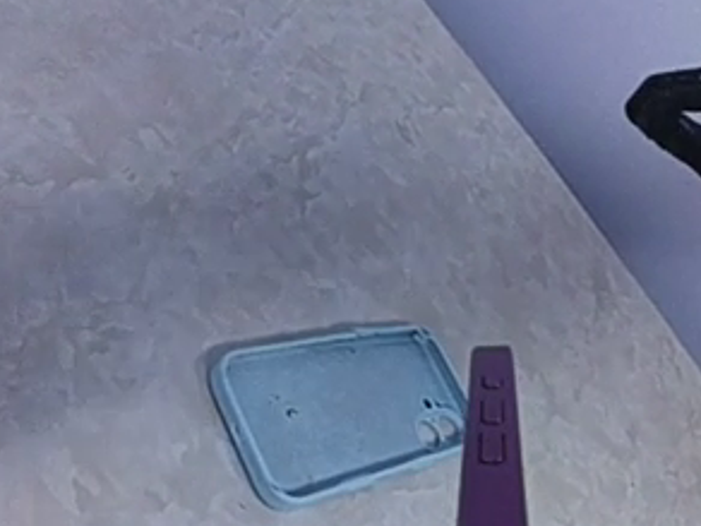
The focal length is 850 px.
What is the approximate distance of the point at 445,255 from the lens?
1.784 ft

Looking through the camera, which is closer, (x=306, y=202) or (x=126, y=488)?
(x=126, y=488)

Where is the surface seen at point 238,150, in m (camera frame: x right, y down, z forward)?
(-0.064, -0.063, 0.476)

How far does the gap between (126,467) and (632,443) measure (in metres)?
0.37

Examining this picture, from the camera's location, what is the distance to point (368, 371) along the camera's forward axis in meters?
0.44

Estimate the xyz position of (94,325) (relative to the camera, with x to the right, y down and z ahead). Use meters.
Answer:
(-0.110, 0.025, 0.352)

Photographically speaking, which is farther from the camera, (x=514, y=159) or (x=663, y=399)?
(x=514, y=159)

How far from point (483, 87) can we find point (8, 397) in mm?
535

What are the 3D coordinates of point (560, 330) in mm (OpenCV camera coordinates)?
(147, 47, 582)

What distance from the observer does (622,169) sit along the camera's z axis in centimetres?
76.9

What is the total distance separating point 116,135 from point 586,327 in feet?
1.19

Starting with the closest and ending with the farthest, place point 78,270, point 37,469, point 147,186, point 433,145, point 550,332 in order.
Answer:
1. point 37,469
2. point 78,270
3. point 147,186
4. point 550,332
5. point 433,145

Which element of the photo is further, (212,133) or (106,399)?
(212,133)

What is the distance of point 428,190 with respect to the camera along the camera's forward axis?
0.57 meters

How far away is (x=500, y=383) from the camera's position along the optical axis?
13.4cm

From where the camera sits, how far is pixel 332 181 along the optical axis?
513 millimetres

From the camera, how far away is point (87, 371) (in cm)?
33.6

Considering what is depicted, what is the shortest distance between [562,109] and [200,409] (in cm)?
55.0

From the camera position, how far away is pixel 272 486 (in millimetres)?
352

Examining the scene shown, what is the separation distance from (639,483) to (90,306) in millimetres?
378

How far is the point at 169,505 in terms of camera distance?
324 millimetres

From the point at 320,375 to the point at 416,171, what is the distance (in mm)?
214

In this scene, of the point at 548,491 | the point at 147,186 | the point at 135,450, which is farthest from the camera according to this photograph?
the point at 548,491
